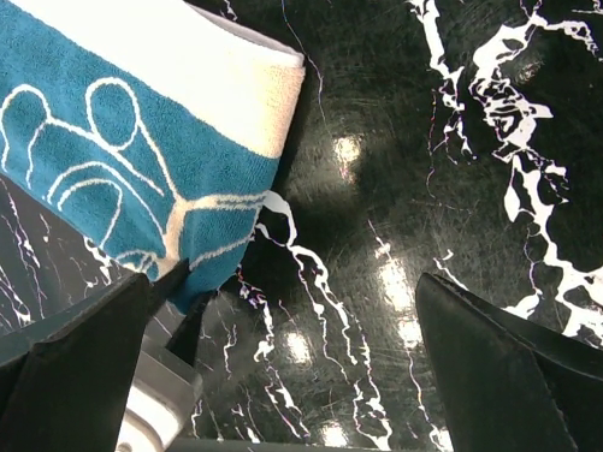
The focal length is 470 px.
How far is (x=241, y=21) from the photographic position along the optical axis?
9.84 inches

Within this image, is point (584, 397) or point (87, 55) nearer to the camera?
point (584, 397)

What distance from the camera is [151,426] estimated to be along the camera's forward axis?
5.59 inches

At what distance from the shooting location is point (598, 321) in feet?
0.715

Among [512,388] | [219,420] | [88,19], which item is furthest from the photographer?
[219,420]

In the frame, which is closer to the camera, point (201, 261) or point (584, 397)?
point (584, 397)

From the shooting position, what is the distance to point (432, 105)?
0.220 metres

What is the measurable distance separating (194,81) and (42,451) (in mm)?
208

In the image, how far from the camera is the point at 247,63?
0.236 m

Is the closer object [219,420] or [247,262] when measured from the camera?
[247,262]

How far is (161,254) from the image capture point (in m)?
0.312

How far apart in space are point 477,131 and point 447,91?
2.3 cm

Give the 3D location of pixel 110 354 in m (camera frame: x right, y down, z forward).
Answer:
(-0.049, 0.033, 0.118)

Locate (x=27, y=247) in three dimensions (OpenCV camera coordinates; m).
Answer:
(-0.246, 0.019, 0.412)

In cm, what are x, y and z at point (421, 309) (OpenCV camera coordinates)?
(3.8, 2.6, 14.9)

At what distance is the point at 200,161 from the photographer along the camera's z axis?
27.1 cm

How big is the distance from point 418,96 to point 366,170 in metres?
0.045

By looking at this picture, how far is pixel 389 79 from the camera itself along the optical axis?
0.225 metres

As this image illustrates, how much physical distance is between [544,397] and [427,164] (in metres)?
0.164

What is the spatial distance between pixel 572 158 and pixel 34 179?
33.8 centimetres

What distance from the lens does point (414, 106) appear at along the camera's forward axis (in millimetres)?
224

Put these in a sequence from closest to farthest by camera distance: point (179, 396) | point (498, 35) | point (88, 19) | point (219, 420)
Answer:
point (179, 396), point (498, 35), point (88, 19), point (219, 420)

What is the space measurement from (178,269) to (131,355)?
159mm
